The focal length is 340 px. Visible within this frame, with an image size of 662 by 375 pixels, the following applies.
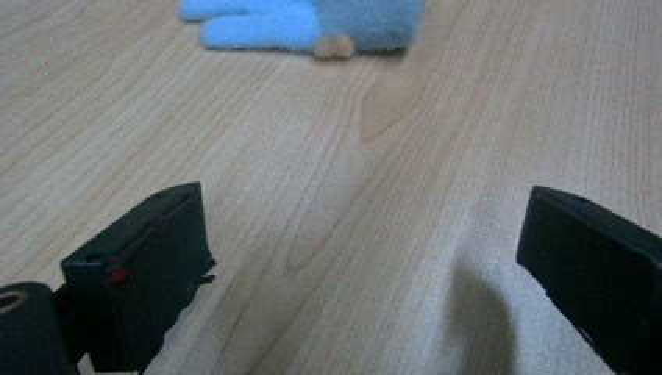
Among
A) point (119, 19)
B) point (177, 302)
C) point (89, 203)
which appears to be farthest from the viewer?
point (119, 19)

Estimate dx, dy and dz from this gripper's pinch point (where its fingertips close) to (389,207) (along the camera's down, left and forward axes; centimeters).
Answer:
(-0.1, -1.1, 0.5)

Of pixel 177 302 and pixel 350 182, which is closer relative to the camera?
pixel 177 302

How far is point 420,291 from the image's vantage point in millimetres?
103

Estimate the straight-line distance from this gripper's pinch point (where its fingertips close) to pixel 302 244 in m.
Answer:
0.022

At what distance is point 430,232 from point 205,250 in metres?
0.071

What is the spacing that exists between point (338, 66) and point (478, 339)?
0.410 feet

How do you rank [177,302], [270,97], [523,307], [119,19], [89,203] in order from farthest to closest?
[119,19], [270,97], [89,203], [523,307], [177,302]

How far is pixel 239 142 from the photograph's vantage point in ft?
0.445

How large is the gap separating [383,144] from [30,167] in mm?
138

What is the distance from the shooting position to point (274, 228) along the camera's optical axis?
0.378ft

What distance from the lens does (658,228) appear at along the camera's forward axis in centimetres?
11.3

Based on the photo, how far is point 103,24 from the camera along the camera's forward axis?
181 mm

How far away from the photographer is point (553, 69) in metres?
0.156

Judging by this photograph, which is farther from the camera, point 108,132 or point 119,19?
point 119,19

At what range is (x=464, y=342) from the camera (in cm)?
9.5

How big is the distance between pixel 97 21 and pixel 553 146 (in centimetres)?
23.3

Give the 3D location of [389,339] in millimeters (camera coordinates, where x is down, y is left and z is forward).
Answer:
(43, -17, 96)

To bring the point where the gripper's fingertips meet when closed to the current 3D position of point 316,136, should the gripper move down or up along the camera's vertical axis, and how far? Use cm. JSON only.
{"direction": "up", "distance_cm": 2.8}

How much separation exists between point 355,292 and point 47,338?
0.241 feet

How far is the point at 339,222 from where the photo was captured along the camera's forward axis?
0.116 metres

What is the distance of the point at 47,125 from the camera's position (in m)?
0.142

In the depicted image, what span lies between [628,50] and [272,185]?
18.1 cm

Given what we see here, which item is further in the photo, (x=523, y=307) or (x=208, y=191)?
(x=208, y=191)

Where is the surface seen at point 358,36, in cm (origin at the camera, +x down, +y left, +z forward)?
(-6.9, -1.2, 15.5)

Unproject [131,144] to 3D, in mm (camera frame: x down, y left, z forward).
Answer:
(-18, 80, 136)

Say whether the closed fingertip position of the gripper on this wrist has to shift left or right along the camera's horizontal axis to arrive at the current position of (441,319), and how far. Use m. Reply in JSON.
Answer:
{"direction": "right", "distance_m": 0.023}
